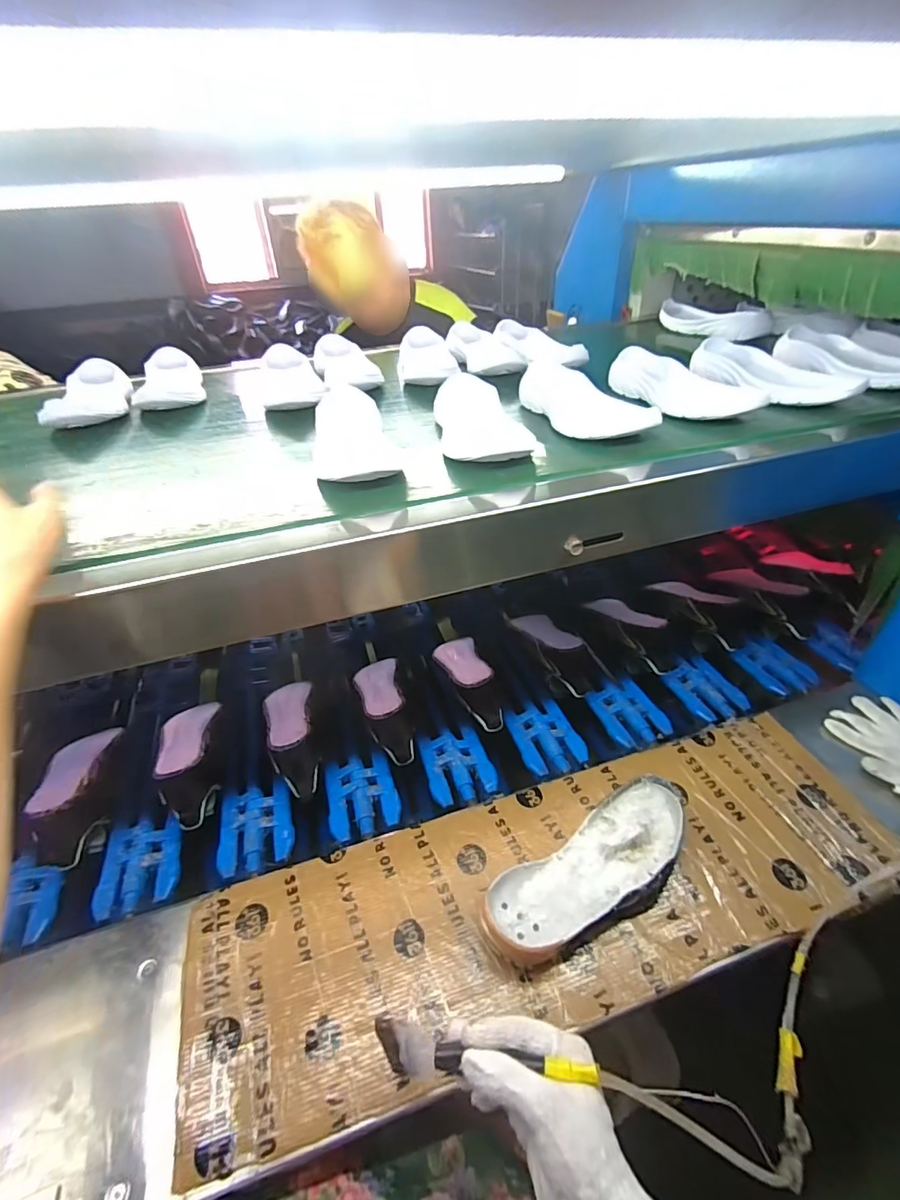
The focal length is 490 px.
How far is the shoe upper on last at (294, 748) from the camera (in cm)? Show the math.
Edges: (293, 682), (304, 801)
Actual size ≈ 17.3 cm
Size in pixels = √((304 - 293)² + (801 - 682)²) = 120 px
Depth = focal length · actual size / size in pixels = 490 · 17.3 / 120 = 70.6 cm
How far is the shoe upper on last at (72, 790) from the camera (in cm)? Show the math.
Edges: (118, 728), (39, 865)
Actual size ≈ 21.2 cm
Size in pixels = √((118 - 39)² + (865 - 728)²) = 158 px
Depth = focal length · actual size / size in pixels = 490 · 21.2 / 158 = 65.7 cm
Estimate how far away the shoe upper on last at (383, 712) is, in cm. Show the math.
Edges: (375, 661), (399, 766)
Actual size ≈ 16.0 cm
Size in pixels = √((399 - 375)² + (766 - 661)²) = 108 px
Depth = focal length · actual size / size in pixels = 490 · 16.0 / 108 = 72.6 cm
